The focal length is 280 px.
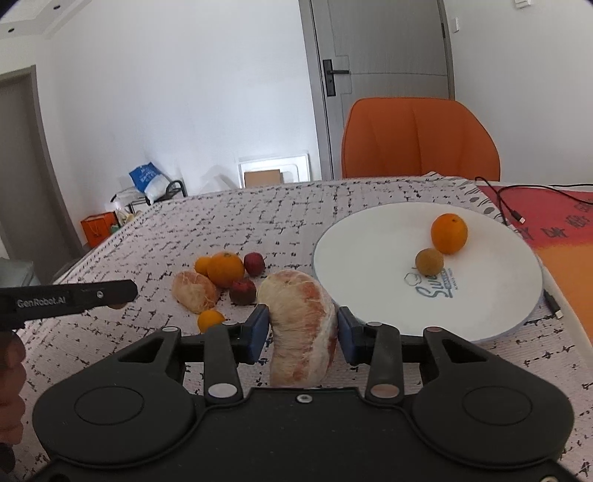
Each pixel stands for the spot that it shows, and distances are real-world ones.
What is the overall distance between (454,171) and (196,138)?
1634 millimetres

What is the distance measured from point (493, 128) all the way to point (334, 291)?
1323mm

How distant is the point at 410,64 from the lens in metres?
1.307

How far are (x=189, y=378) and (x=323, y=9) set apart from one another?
180.8 centimetres

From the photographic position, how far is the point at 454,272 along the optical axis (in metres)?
0.238

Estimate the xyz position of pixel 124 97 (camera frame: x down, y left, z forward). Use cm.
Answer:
(-112.0, 137.0, 155.2)

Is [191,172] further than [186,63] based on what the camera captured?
Yes

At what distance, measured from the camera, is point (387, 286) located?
239 mm

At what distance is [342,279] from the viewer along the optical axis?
232mm

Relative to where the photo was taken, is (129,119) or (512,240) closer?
(512,240)

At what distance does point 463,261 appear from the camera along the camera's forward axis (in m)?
0.247

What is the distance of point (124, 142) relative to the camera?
1747 millimetres

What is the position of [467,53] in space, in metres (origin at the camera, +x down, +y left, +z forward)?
(-1.027, -0.875, 1.019)

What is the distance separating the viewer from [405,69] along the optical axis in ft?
4.361

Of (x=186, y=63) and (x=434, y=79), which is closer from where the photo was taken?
(x=434, y=79)

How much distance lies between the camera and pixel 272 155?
1.724 metres

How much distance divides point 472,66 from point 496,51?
286 mm

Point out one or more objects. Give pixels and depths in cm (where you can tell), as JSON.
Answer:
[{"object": "white plate", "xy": [371, 252], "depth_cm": 27.5}, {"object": "peeled pomelo segment", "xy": [302, 326], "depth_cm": 12.2}, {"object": "red-orange mat", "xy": [563, 230]}, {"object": "black cable", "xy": [519, 218]}, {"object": "orange chair", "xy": [419, 139], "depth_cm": 71.5}, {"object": "small brown fruit", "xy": [429, 261], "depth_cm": 23.2}]
